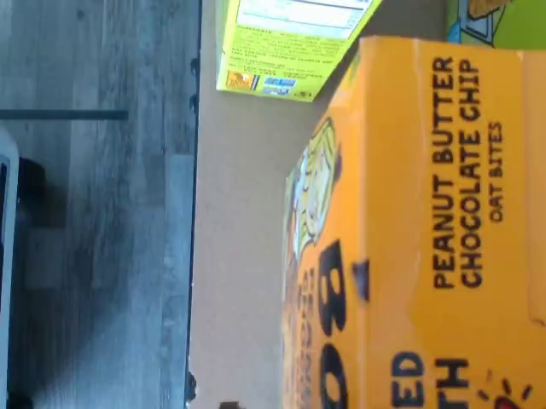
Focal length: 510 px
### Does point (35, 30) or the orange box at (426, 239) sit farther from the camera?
point (35, 30)

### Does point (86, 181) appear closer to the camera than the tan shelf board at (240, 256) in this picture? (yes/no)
no

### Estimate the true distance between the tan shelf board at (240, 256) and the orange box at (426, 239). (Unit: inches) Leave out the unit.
6.0

